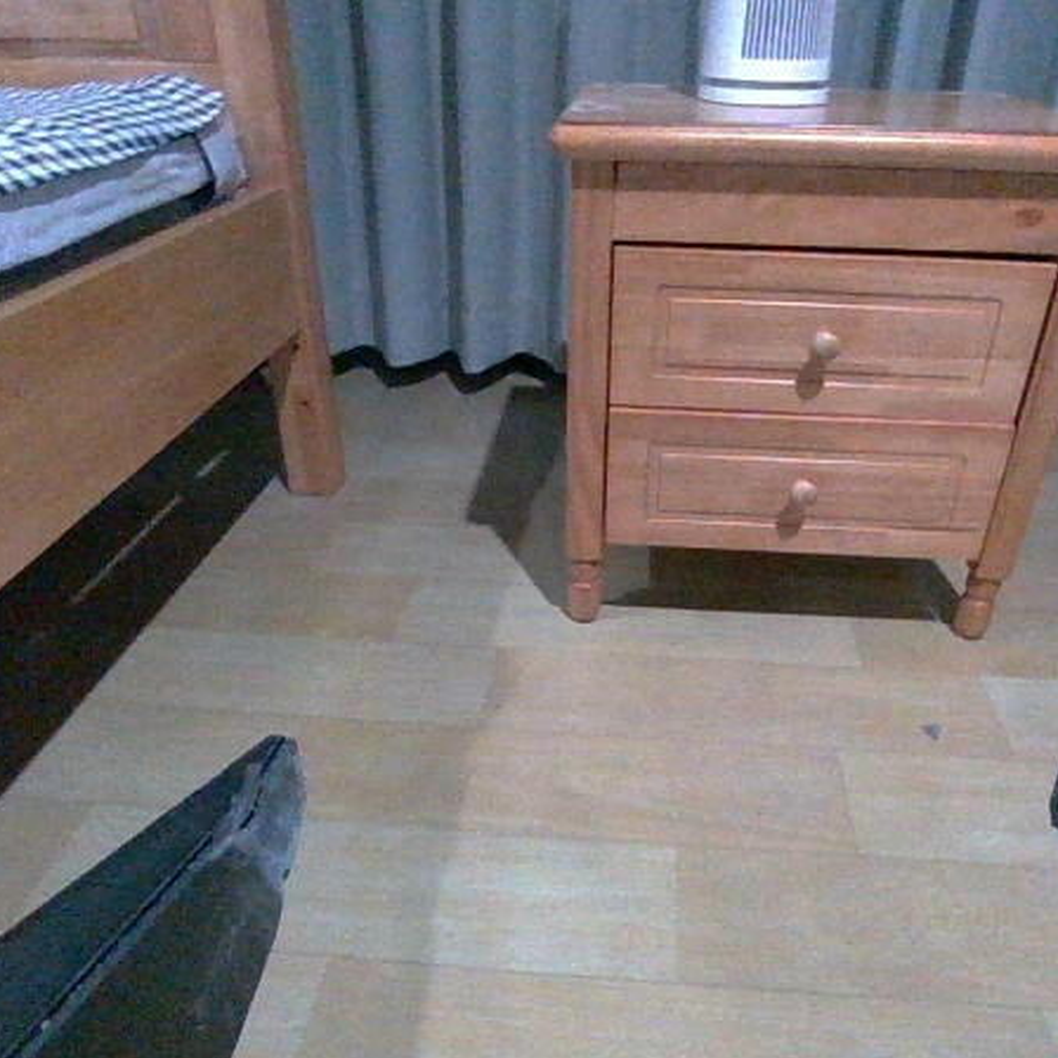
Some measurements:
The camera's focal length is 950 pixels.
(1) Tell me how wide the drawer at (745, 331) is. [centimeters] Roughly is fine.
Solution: Approximately 14 centimeters.
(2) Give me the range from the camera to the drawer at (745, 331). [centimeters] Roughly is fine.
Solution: About 82 centimeters from the camera.
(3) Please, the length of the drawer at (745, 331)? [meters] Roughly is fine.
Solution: Roughly 0.37 meters.
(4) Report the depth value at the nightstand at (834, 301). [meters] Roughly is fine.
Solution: 0.80 meters or so.
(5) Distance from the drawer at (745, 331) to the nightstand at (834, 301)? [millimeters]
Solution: The distance is about 79 millimeters.
